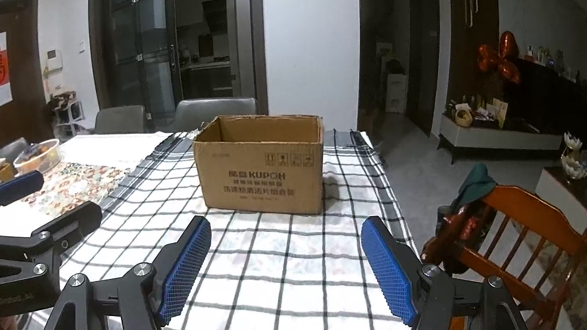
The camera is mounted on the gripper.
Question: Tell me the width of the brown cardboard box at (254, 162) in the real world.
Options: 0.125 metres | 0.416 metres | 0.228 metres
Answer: 0.228 metres

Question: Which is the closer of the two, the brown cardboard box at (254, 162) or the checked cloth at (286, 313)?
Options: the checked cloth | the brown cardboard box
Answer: the checked cloth

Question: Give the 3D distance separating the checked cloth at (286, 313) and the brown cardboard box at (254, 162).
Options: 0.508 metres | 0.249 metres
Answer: 0.249 metres

